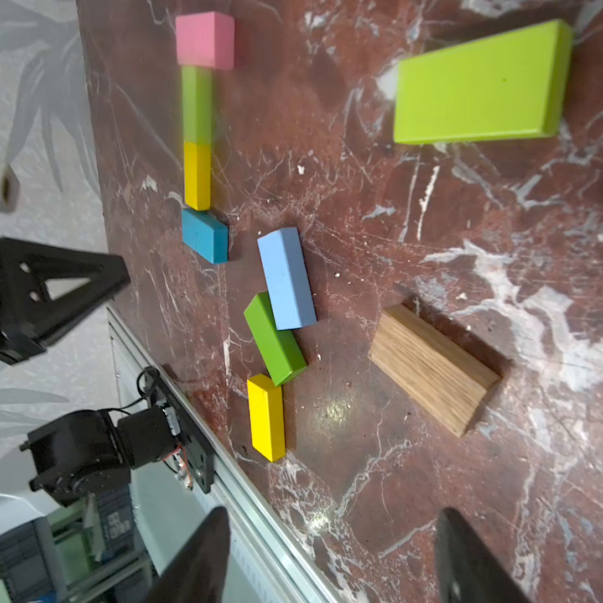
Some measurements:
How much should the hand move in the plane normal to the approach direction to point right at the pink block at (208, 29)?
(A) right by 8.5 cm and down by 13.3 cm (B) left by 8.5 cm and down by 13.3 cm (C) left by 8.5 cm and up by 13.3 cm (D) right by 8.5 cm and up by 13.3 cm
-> C
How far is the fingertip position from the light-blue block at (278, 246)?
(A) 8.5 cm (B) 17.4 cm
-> B
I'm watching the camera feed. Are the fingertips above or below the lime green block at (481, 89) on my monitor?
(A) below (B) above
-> A
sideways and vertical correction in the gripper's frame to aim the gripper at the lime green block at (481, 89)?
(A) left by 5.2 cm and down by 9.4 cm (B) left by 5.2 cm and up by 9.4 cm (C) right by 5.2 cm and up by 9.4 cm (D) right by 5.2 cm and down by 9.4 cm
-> C
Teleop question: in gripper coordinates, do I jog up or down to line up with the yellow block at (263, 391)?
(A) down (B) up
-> A
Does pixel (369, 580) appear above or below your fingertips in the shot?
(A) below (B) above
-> A
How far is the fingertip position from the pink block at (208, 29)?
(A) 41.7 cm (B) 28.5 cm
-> B
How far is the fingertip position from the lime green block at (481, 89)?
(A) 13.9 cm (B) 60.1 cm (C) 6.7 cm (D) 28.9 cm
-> A
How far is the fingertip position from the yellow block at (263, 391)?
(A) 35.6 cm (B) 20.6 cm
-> B
